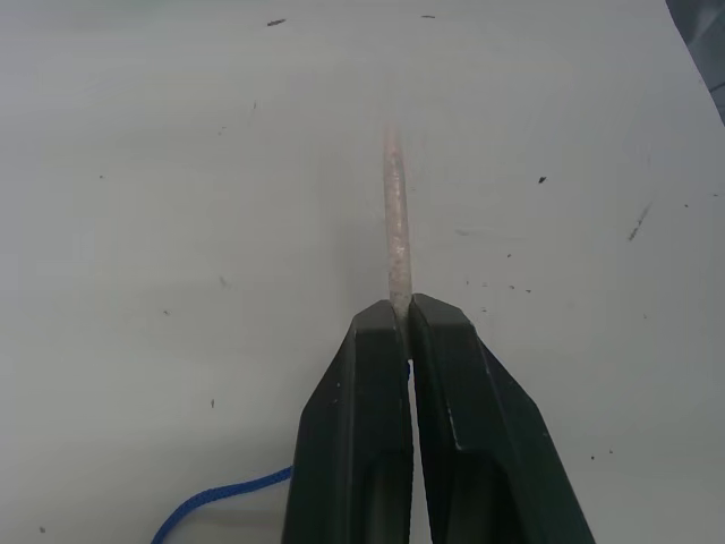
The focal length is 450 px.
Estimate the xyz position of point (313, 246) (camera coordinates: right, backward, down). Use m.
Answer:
(-0.014, -0.129, -0.007)

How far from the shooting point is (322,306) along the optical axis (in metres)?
0.122

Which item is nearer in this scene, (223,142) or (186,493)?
(186,493)

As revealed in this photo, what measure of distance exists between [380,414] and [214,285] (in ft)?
0.261

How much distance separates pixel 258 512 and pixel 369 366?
2.23 inches

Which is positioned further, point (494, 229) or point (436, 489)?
point (494, 229)

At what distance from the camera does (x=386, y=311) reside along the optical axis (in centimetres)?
8.9

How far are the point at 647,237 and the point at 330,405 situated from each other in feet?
0.390

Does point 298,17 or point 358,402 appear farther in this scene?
point 298,17

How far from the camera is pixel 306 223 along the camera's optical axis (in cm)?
13.3

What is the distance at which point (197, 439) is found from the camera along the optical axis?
0.108m

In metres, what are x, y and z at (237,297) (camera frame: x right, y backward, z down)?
(-0.035, -0.125, 0.007)

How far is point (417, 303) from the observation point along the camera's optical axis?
0.089 metres

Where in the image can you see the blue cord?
(215, 494)

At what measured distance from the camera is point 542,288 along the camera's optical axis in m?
0.127

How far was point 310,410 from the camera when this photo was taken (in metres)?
0.068

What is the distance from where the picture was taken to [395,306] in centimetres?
9.6

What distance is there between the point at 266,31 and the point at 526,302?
143 millimetres
